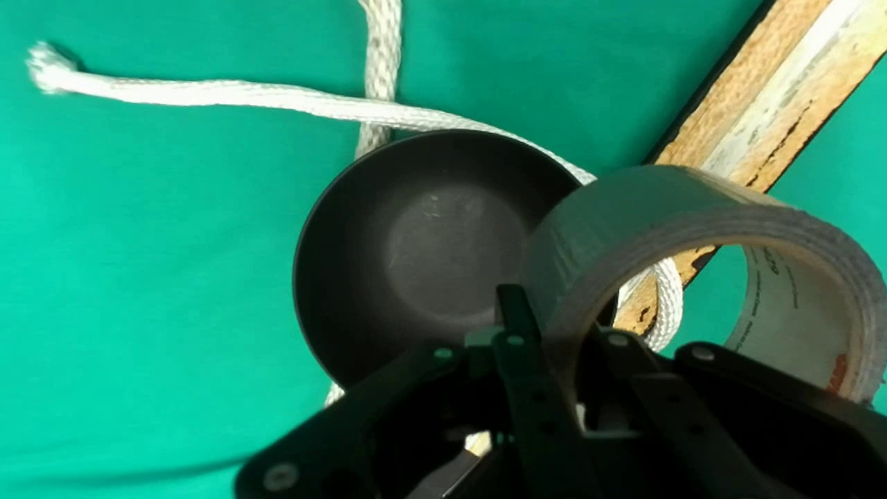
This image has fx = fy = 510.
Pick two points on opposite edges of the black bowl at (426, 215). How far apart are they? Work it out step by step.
Actual size ~ 15.6 cm
Edges: (333, 378), (485, 133)
Size in pixels = sqrt((485 - 333)**2 + (378 - 133)**2) = 288 px
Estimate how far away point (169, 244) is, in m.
0.332
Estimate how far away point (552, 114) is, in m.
0.297
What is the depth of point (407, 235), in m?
0.317
